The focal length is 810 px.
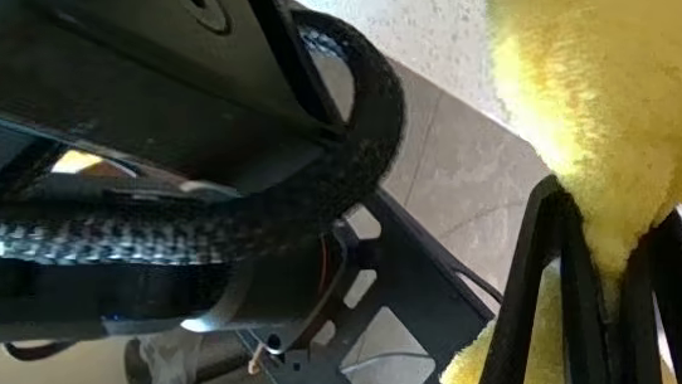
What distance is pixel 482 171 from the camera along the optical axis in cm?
154.0

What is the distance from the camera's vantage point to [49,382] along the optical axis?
1.942 m

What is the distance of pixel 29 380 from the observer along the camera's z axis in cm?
192.7

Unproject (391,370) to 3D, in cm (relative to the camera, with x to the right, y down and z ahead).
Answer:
(3.3, 11.2, 52.1)

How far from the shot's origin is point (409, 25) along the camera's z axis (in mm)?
479

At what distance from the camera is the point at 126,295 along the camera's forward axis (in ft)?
1.452

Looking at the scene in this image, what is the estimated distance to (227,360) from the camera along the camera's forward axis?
6.409ft

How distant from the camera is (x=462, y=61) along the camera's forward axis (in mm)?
452

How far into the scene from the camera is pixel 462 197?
1581 mm

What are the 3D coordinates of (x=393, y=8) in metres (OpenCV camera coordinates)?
(0.032, -0.107, 0.486)

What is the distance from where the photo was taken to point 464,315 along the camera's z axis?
0.489 metres
